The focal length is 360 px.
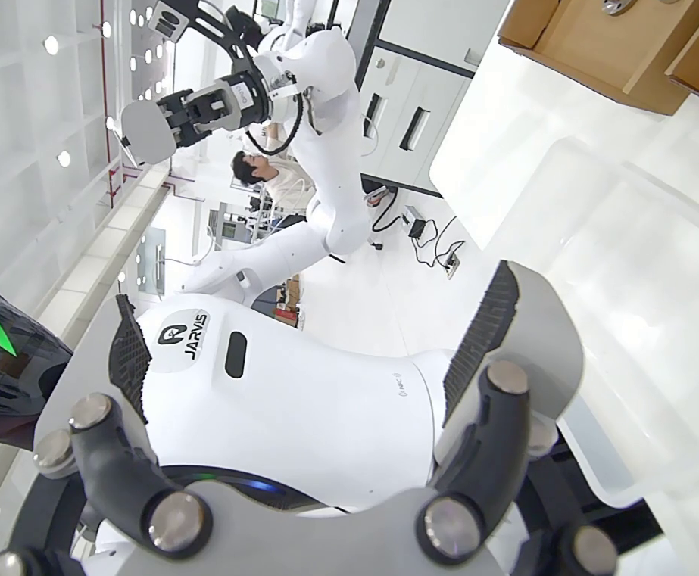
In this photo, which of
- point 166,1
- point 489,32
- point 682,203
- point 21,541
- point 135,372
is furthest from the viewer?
point 489,32

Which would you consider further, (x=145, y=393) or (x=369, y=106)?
(x=369, y=106)

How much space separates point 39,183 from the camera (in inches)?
149.57

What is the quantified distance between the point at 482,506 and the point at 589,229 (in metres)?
0.48

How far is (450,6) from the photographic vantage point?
33.64 inches

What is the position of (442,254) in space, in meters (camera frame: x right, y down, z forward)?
(0.515, -0.197, 2.161)

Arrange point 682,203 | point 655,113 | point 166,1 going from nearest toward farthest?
1. point 166,1
2. point 682,203
3. point 655,113

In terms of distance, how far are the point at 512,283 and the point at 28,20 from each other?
5104 millimetres

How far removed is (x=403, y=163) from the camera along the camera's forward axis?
115.0 centimetres

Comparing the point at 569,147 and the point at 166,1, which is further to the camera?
the point at 569,147

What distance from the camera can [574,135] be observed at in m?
0.49

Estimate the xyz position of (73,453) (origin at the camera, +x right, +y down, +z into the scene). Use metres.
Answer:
(-0.060, 0.036, 0.073)

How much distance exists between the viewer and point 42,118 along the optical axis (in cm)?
359.1

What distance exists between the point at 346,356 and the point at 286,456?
16.5 cm

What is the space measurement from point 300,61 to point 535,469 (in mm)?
445

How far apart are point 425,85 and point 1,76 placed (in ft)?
14.02

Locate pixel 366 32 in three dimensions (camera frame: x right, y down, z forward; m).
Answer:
(0.037, -0.637, 0.874)

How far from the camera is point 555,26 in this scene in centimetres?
54.5

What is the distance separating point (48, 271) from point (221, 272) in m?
5.13

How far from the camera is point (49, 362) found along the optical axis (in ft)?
1.42

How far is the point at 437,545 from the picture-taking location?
0.06 meters

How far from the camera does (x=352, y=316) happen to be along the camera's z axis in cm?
336.8
